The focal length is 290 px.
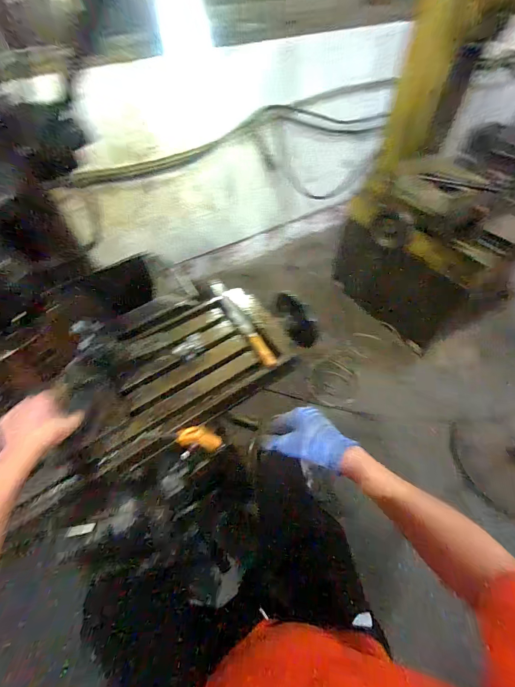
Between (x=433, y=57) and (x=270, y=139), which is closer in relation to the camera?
(x=433, y=57)

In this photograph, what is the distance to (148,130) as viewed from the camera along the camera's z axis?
128.1 centimetres

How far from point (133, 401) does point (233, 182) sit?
158.0 cm

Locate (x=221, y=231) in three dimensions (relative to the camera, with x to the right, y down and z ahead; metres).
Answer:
(-0.228, -0.714, 1.848)

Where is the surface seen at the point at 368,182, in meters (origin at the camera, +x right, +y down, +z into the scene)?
(0.556, -0.809, 1.441)

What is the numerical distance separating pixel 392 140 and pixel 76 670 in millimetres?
1808

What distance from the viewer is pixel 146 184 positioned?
142.9 cm

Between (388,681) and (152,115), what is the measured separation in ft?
5.715

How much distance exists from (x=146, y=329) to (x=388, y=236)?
0.943 m

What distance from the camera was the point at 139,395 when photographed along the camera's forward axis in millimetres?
567

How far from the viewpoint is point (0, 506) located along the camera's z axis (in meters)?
0.347

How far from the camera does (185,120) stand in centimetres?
137.7

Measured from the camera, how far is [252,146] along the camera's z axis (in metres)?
1.630

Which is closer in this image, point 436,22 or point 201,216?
point 436,22

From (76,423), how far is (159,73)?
1.431 meters

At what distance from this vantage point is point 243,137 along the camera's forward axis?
1.587m

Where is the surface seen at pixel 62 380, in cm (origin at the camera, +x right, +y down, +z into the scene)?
(-30.1, 5.6, 45.7)

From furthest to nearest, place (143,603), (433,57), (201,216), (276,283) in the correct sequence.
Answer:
(276,283) > (201,216) > (433,57) > (143,603)

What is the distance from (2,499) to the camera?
34.9 centimetres

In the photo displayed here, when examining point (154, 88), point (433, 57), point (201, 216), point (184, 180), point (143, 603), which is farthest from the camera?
point (201, 216)

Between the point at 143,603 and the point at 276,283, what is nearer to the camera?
the point at 143,603

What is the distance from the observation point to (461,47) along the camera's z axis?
1.003 metres

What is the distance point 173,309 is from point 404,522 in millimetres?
569
